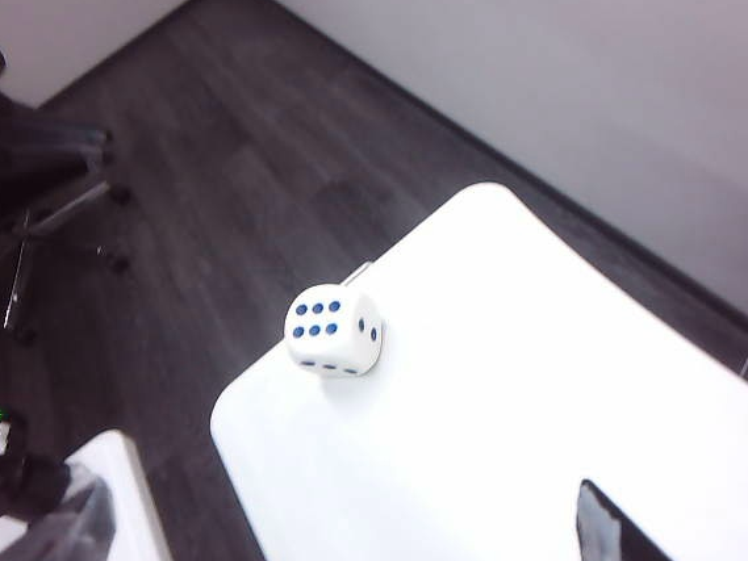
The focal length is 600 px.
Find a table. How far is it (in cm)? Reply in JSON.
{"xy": [521, 400], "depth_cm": 59.0}
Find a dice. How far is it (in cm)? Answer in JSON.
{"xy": [334, 333], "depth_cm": 62.1}
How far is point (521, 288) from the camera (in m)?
0.664
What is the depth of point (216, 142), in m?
2.550
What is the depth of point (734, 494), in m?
0.477
